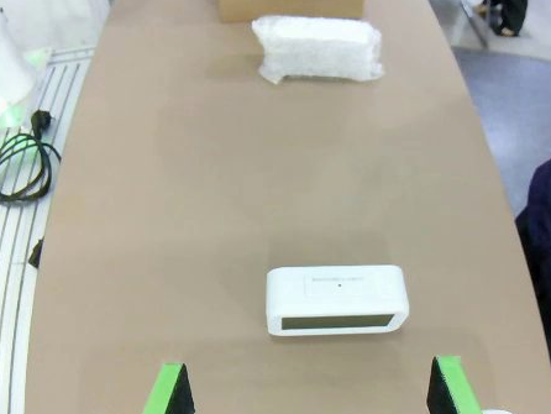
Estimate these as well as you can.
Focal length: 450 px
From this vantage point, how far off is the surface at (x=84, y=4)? 68.2 in
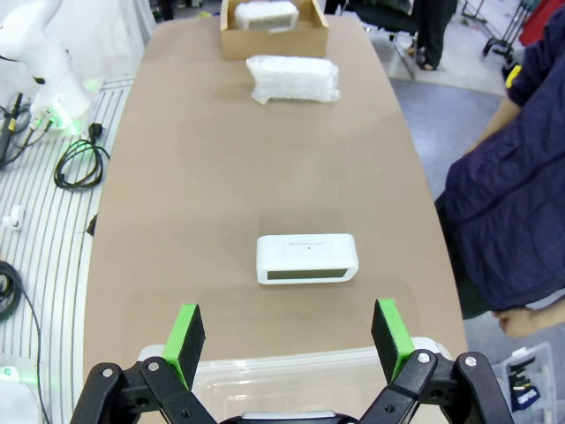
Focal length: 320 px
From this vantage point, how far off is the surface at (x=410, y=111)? 75.8 in
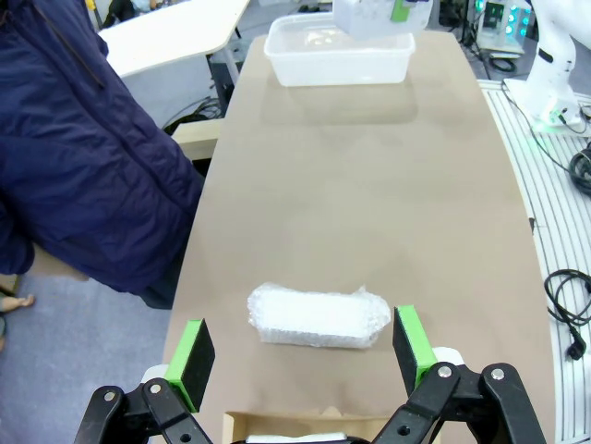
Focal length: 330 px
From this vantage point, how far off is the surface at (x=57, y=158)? 16.0 in
